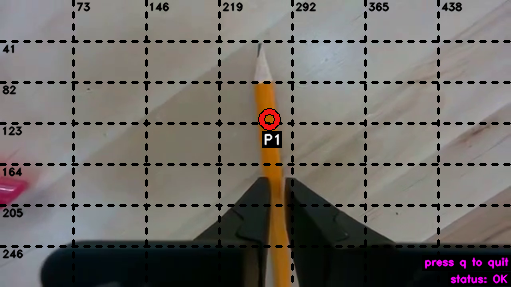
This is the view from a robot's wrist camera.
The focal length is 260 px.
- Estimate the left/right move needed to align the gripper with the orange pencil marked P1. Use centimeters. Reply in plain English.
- Just about 0.5 cm left.
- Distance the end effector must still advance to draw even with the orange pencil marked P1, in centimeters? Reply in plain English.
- 0.6 cm in the pointing direction.
